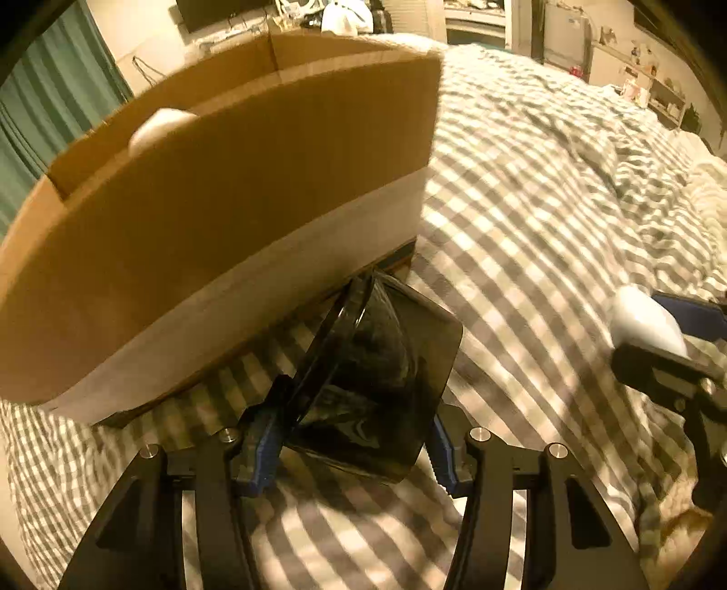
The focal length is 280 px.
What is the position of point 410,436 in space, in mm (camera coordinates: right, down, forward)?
(20, 43, 87)

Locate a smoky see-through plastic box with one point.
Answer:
(376, 386)

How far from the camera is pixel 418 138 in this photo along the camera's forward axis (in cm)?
7.6

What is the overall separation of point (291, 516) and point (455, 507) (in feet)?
0.227

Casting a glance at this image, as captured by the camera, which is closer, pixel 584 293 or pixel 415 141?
pixel 415 141

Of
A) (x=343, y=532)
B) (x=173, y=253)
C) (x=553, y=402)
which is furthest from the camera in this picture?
(x=553, y=402)

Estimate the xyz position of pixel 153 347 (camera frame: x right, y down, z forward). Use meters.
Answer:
(-0.070, 0.013, 0.079)

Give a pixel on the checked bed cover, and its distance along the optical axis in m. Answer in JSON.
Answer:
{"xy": [522, 227], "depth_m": 0.144}

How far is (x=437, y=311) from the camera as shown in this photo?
10.0 cm

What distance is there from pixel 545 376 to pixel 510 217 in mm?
97

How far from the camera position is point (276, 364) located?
0.441 ft

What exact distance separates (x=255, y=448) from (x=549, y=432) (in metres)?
0.132

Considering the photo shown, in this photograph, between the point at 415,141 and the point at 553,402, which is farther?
the point at 553,402

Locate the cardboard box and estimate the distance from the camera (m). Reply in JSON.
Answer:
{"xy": [218, 218], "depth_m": 0.062}

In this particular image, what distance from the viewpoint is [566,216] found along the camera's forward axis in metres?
0.146

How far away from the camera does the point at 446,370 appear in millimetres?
94

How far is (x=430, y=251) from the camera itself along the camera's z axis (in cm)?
14.3

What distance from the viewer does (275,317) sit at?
0.110 m

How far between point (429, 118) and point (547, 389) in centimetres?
13.2

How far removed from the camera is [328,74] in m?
0.046
